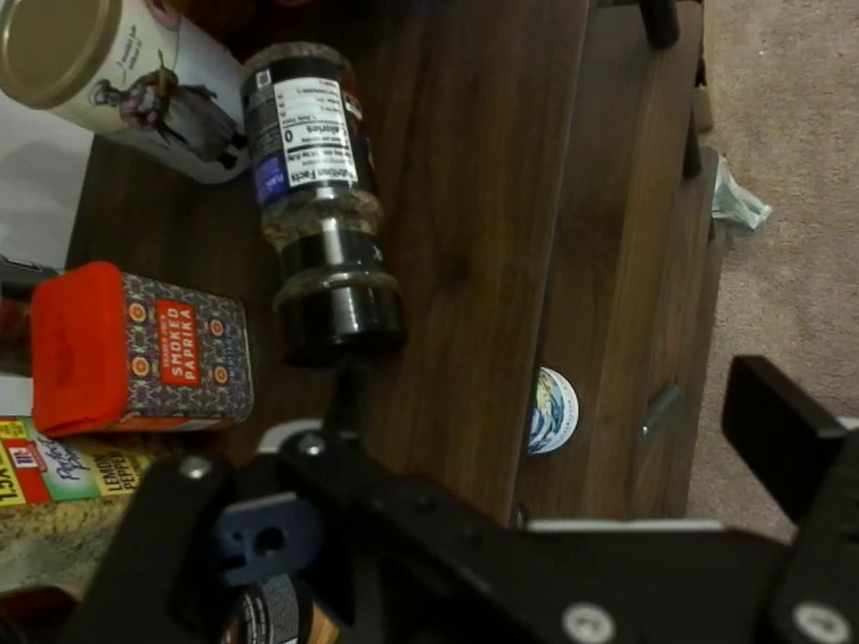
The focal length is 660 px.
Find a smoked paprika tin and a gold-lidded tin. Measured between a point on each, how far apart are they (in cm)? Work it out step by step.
Smoked paprika tin: at (141, 360), depth ≈ 26.0 cm
Gold-lidded tin: at (101, 61), depth ≈ 25.3 cm
Gap in the image plane ≈ 11.7 cm
Depth gap = 26.0 - 25.3 = 0.7 cm
Total distance = sqrt(gap in the image plane^2 + depth gap^2) = sqrt(11.7^2 + 0.7^2) = 11.7 cm
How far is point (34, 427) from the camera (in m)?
0.261
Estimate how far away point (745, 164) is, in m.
1.274
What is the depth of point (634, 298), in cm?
59.0
